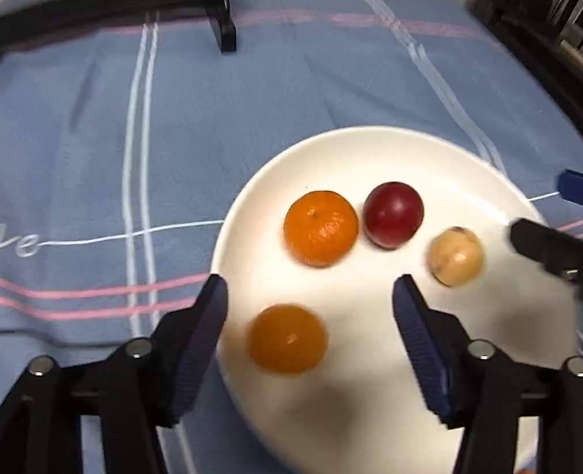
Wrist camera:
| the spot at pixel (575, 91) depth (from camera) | 0.71 m |
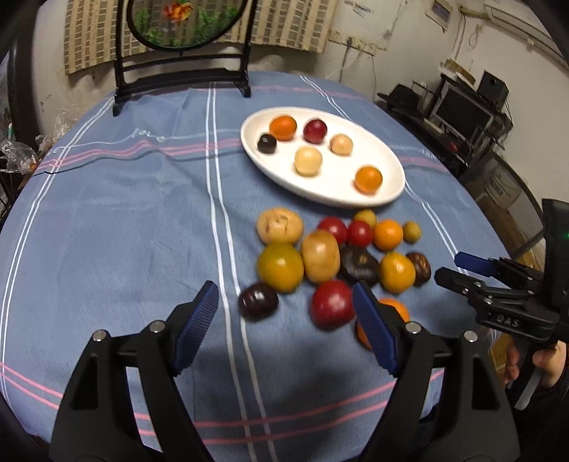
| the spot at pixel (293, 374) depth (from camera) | 0.13 m |
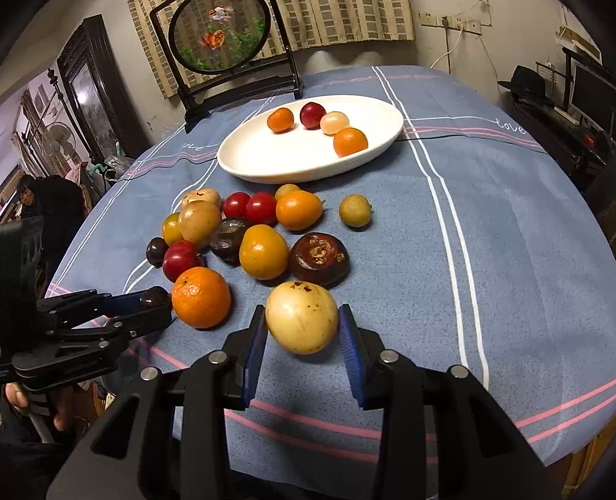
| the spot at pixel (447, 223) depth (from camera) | 0.17 m |
